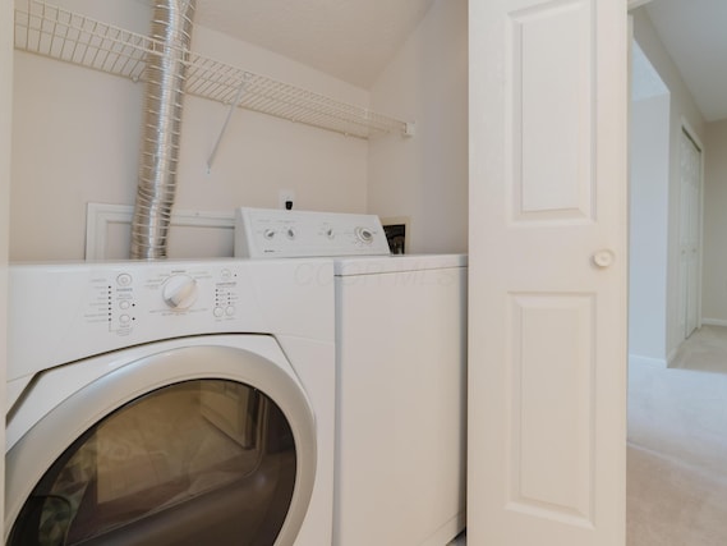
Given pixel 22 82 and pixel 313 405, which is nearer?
pixel 313 405

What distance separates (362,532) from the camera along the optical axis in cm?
100

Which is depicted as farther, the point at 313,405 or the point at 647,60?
the point at 647,60

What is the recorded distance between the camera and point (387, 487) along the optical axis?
3.50 feet

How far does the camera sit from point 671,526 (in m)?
1.32

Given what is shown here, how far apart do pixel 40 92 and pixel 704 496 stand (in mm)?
2644

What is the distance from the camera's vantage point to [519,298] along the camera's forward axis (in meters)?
1.17

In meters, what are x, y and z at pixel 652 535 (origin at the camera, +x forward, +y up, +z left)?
(1.28, -0.87, -0.96)

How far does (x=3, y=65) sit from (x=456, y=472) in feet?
4.68

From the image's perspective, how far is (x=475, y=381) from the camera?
123cm

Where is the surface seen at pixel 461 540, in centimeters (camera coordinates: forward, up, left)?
(132, -91, -34)

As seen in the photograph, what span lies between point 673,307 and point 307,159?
3328mm

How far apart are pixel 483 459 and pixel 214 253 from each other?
1166 mm

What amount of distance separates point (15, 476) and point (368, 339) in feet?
2.25

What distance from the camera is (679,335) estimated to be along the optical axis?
349 centimetres

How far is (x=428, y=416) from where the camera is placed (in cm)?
119

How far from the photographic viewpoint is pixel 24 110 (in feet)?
3.67

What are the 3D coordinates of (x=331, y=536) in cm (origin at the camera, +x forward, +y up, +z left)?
(96, -64, 8)

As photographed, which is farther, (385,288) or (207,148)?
(207,148)

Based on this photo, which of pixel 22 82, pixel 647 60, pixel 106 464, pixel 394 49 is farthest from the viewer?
pixel 647 60

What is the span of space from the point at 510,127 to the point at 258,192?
98 centimetres

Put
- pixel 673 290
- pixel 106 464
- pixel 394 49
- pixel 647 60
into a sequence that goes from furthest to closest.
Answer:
1. pixel 673 290
2. pixel 647 60
3. pixel 394 49
4. pixel 106 464

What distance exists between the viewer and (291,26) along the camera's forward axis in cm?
155
